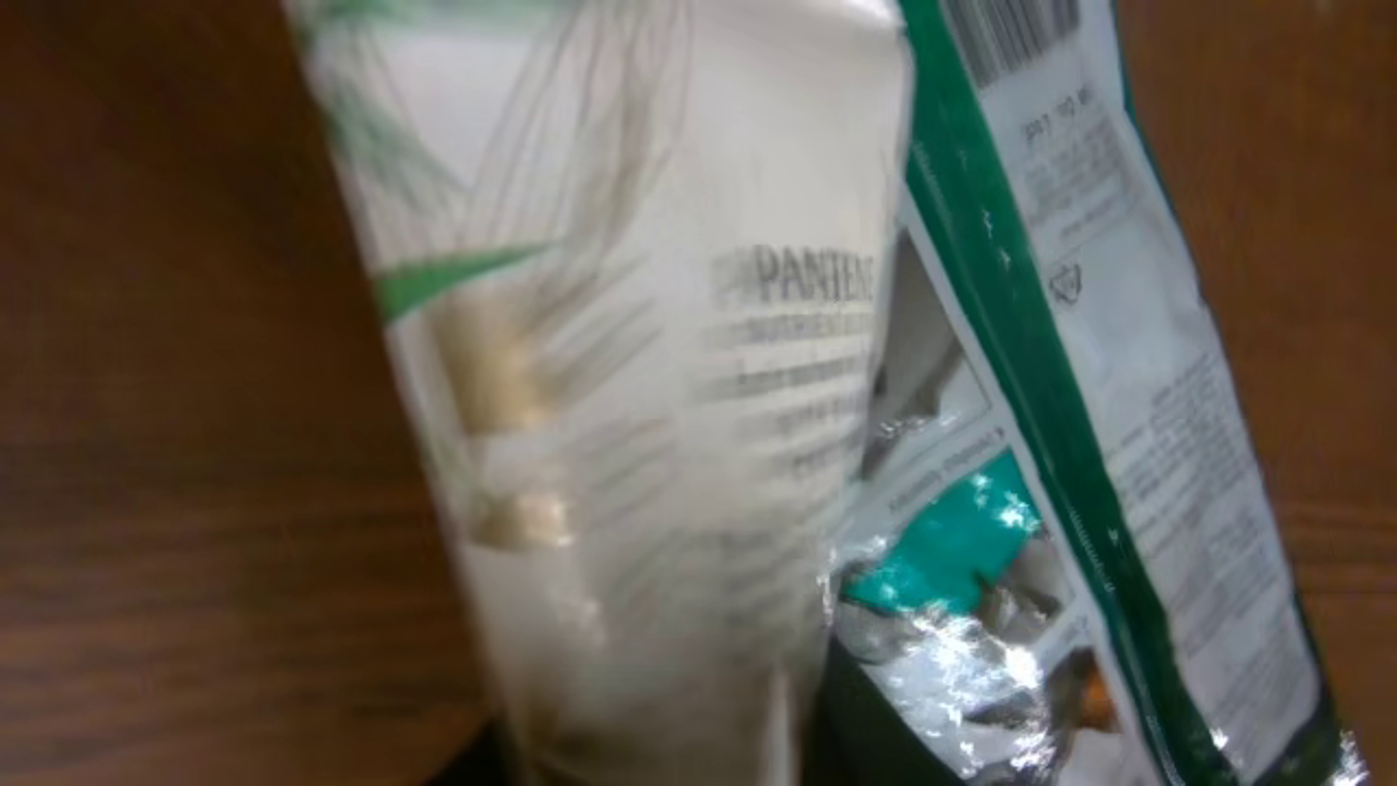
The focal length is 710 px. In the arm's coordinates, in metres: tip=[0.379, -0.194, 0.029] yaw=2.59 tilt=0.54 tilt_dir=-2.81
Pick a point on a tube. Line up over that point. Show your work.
Tube: at (634, 394)
Spot straight below the gripper: (614, 560)
Gap right in the picture ≈ -0.005 m (as if seen from straight overhead; perspective puts the point's pixel right of the landing spot)
Gap up in the picture ≈ 0.033 m
Picture right, in the arm's axes = (cos(yaw), sin(yaw)) = (cos(2.59), sin(2.59)) = (-0.852, 0.524)
Picture up, in the arm's axes = (-sin(yaw), cos(yaw)) = (-0.524, -0.852)
Move = gap right × picture right + gap up × picture up = -0.005 × (-0.852, 0.524) + 0.033 × (-0.524, -0.852) = (-0.013, -0.031) m
Goal = tip + move = (0.379, -0.194) + (-0.013, -0.031) = (0.366, -0.225) m
Distance to move = √((-0.013)² + (-0.031)²) = 0.034 m
Lined up already (within 0.02 m)? 0.034 ≥ 0.02, so no
